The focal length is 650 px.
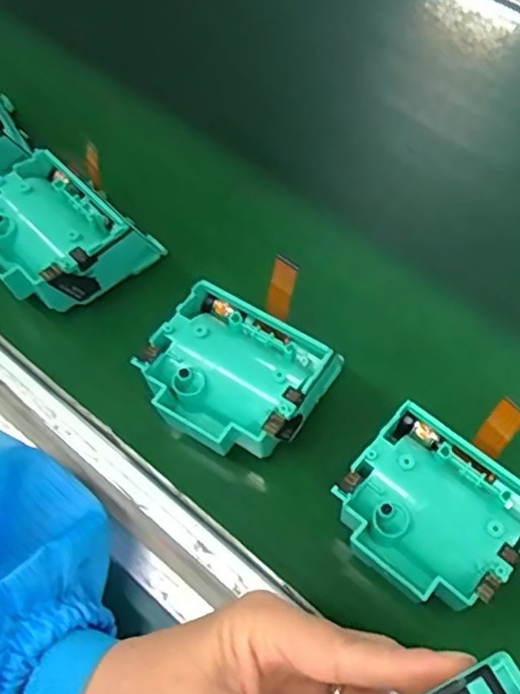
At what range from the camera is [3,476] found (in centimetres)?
26.1

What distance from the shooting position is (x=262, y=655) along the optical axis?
203 mm

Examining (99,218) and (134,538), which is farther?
(99,218)

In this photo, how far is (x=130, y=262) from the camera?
35.6 centimetres

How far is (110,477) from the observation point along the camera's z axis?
1.022 feet

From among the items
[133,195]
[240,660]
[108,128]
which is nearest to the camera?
[240,660]

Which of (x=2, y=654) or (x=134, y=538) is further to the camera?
(x=134, y=538)

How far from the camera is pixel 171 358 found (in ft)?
0.976

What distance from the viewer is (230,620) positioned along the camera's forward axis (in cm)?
21.1

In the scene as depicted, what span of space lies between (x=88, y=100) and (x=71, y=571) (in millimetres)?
348

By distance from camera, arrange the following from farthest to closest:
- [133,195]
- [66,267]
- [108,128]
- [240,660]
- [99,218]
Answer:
[133,195], [108,128], [99,218], [66,267], [240,660]

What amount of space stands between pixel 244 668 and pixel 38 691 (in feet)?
0.242

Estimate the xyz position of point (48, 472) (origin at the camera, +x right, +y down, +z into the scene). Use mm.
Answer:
(-89, 54, 277)

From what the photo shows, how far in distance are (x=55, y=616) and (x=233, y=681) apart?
0.071 m

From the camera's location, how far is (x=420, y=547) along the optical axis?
255 mm

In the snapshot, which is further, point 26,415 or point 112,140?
point 112,140

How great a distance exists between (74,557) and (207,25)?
0.479 m

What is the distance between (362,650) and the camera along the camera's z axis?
0.183 metres

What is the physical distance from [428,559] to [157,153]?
0.407 m

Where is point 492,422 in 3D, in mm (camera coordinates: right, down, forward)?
(97, 32, 262)

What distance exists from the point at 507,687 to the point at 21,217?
31.0 cm

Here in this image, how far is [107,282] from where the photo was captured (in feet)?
1.157

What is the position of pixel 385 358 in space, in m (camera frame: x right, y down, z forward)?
(0.155, 0.015, 0.787)
